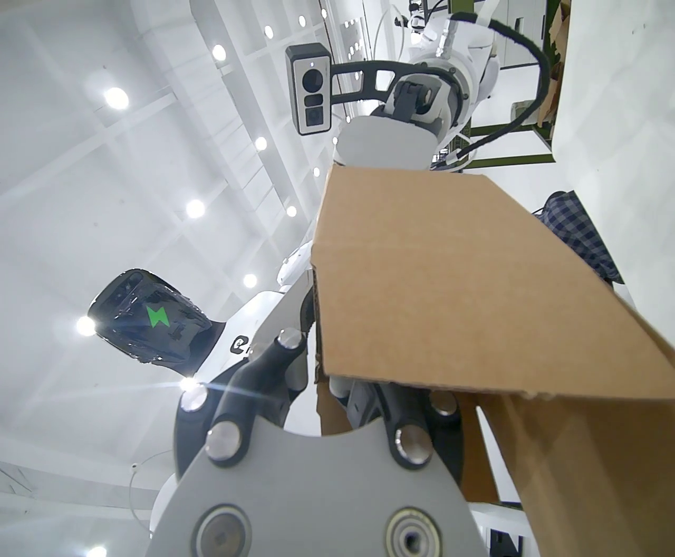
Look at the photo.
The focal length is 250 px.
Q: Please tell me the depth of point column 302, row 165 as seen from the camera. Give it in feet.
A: about 16.0 ft
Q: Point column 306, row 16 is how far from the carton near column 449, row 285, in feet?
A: about 21.8 ft
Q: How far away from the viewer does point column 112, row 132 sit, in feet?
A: about 9.1 ft
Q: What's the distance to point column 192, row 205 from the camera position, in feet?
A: about 11.6 ft
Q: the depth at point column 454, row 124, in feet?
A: about 0.8 ft
